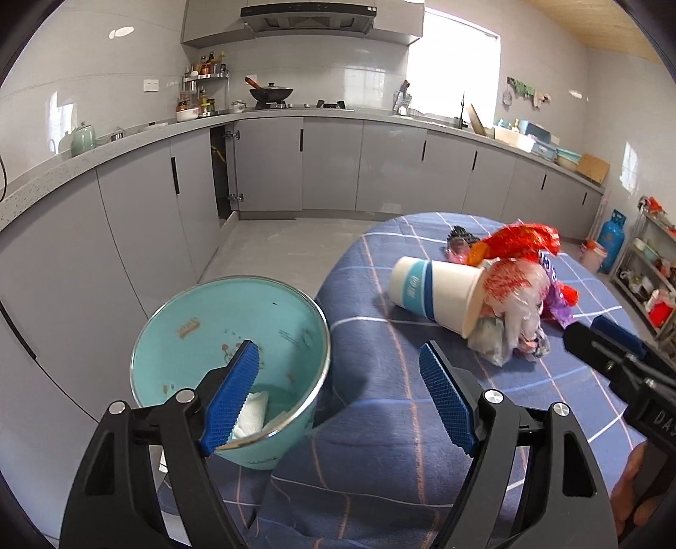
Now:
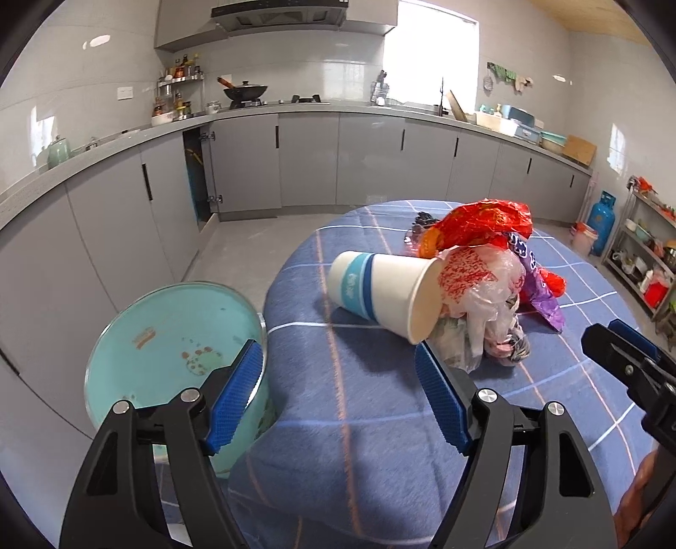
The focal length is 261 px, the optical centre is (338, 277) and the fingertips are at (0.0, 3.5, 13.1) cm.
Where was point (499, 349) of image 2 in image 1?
[527, 344]
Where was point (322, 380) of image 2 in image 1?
[390, 366]
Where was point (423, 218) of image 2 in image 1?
[458, 231]
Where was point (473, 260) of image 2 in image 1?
[514, 270]
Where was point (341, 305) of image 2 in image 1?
[399, 303]
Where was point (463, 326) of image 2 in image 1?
[501, 324]
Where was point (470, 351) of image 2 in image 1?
[507, 345]
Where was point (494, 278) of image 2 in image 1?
[530, 285]
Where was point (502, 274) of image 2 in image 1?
[535, 282]
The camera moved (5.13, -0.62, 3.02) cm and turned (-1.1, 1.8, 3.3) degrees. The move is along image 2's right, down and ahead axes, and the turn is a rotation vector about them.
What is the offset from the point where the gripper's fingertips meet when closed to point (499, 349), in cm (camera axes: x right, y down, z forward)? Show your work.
Same point in image 1: (527, 344)
Lens distortion: too large to triangulate
Depth by eye ≈ 17.4 cm
Right of the camera ≈ 12.8 cm
Down from the camera ≈ 5.7 cm
Offset = (right, down, depth) − fingertips = (12.8, 5.7, 17.4) − (0.0, 3.5, 13.1) = (12.8, 2.2, 4.3) cm
Between the fingers? no
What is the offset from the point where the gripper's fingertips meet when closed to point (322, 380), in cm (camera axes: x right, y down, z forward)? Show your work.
Same point in image 1: (390, 366)
Lens distortion: too large to triangulate
Depth by eye ≈ 17.3 cm
Right of the camera ≈ -1.2 cm
Down from the camera ≈ 7.2 cm
Offset = (right, down, depth) − fingertips = (-1.2, 7.2, 17.3) − (0.0, 3.5, 13.1) = (-1.2, 3.7, 4.2) cm
Between the fingers? no
